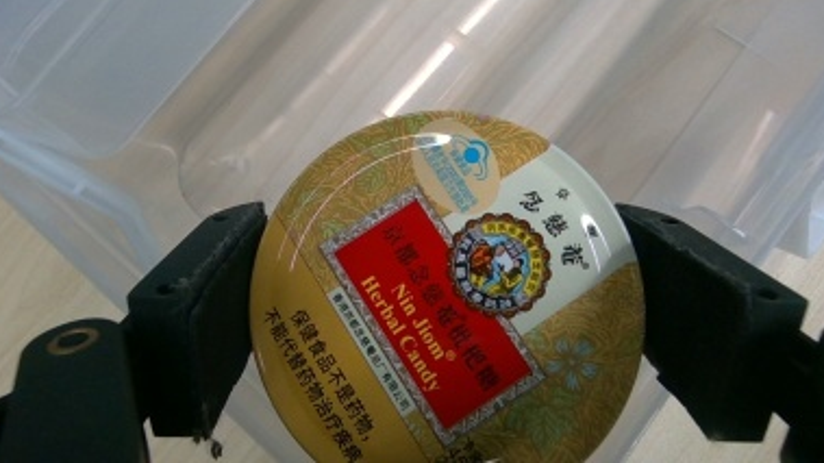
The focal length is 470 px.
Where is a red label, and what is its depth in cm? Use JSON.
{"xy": [464, 361], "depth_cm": 7.7}
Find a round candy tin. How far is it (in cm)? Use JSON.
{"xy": [448, 285], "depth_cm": 7.8}
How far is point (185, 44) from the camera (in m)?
0.230
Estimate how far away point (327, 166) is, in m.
0.082
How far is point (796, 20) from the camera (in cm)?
21.2
